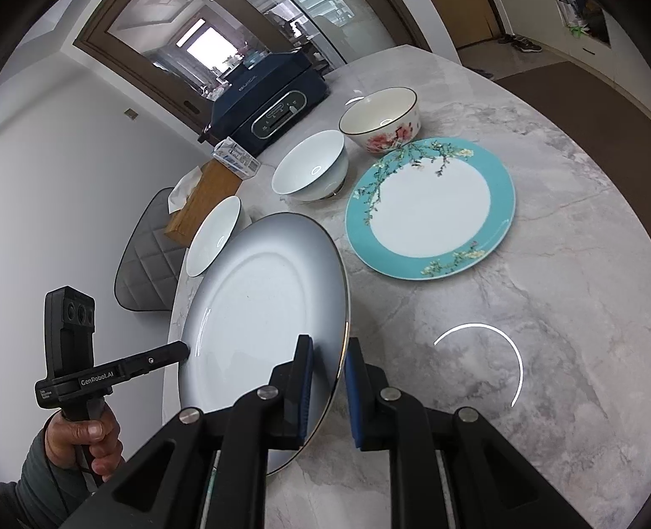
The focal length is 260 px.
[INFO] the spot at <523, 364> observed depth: 14 cm
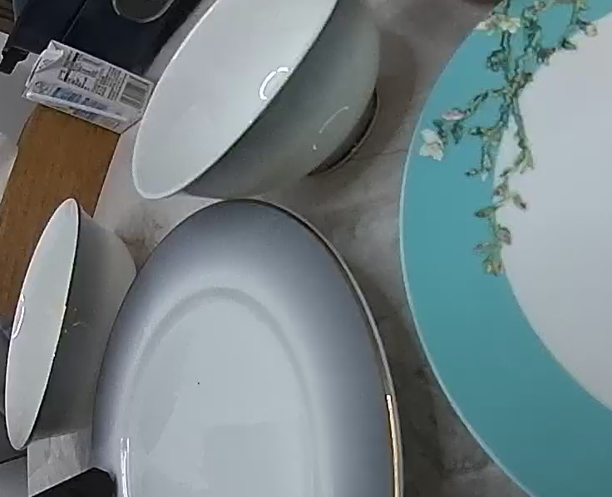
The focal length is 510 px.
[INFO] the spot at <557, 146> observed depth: 13 cm
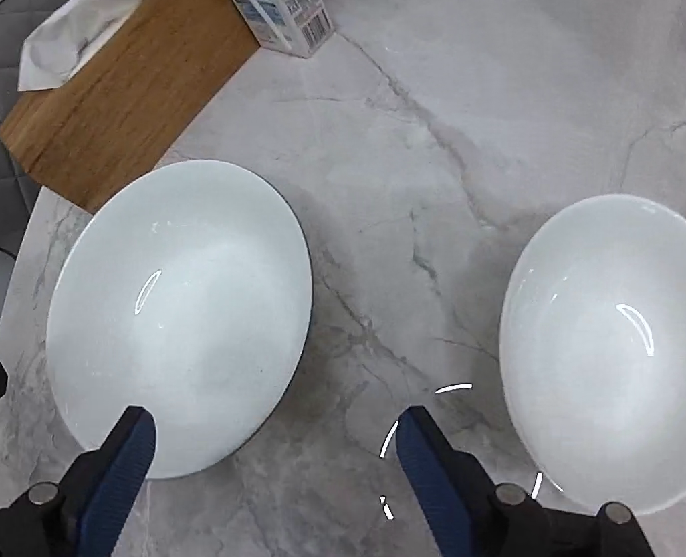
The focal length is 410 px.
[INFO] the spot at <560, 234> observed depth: 14 cm
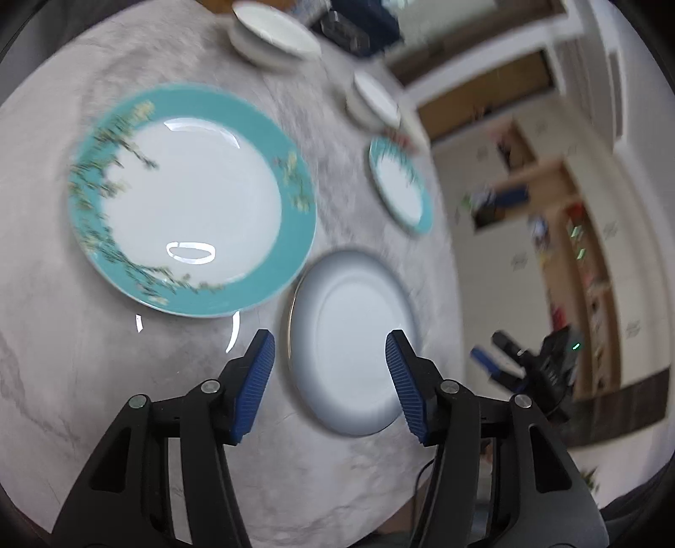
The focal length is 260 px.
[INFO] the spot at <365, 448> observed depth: 23 cm
